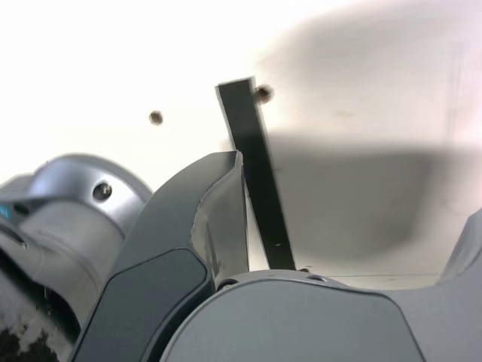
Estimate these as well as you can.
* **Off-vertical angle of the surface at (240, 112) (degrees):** 90°
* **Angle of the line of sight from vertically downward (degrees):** 34°
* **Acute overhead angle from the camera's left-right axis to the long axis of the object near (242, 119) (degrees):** 75°
